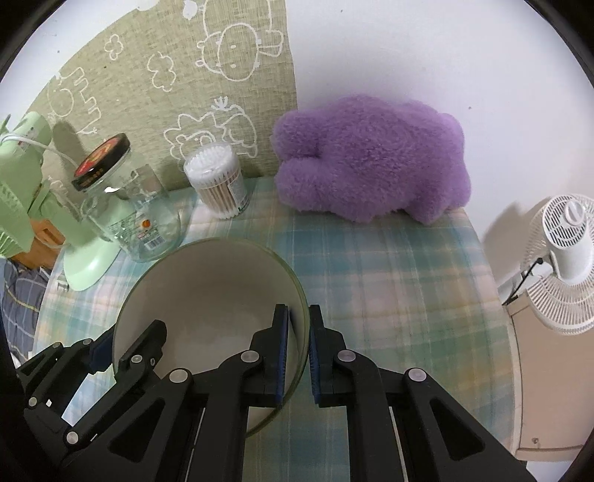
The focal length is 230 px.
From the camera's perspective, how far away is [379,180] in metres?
0.191

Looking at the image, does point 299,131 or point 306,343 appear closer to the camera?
point 306,343

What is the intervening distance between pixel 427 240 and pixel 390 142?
111 mm

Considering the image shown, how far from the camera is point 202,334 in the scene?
16.1 centimetres

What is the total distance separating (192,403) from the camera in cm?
6.1

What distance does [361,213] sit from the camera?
219 mm

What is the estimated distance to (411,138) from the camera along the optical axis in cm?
16.7

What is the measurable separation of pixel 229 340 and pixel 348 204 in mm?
161

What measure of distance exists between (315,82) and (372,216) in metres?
0.159

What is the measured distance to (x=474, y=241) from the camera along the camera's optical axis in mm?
207

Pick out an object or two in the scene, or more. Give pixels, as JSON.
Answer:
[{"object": "white fan", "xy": [564, 259]}]

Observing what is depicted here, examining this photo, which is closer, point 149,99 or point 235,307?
point 235,307

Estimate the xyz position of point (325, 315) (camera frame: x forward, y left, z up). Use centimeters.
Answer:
(18.7, -2.6, -5.2)

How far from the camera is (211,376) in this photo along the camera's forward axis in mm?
71

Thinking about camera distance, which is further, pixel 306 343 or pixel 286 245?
pixel 286 245

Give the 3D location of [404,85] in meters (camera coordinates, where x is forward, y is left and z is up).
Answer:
(0.183, -0.123, 0.189)

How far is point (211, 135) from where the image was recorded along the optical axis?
246 mm

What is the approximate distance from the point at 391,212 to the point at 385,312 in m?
0.117
